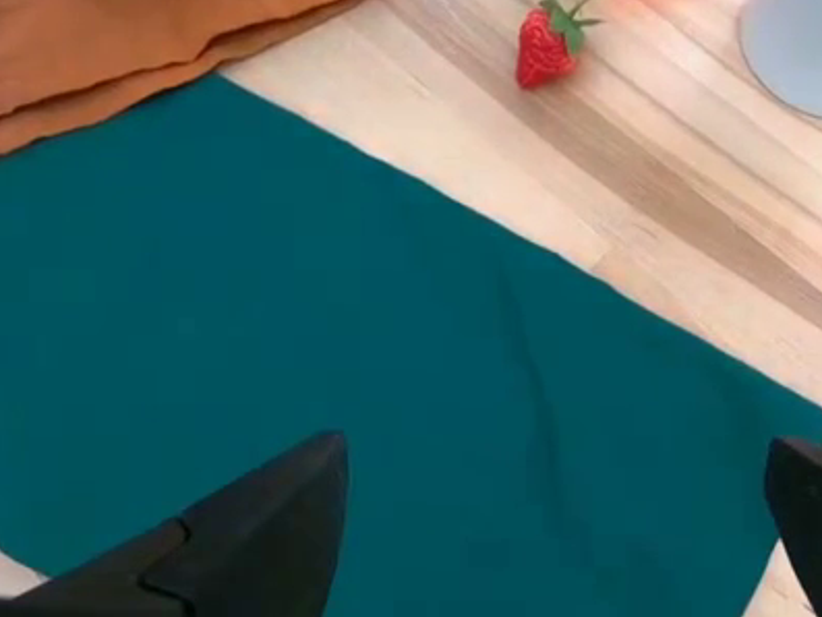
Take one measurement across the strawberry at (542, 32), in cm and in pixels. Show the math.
True size: about 2.9 cm
Edge pixels: (522, 24), (581, 48)
Size in the image = sqrt((581 - 522)^2 + (48 - 24)^2) = 64 px
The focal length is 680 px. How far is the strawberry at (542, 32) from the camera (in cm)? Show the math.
Depth = focal length * true size / size in the image = 680 * 2.9 / 64 = 30.8 cm
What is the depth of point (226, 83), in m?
0.33
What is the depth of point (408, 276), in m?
0.30
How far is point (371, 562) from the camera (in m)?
0.28
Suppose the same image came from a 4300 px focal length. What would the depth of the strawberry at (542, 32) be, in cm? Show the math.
Depth = focal length * true size / size in the image = 4300 * 2.9 / 64 = 194.8 cm
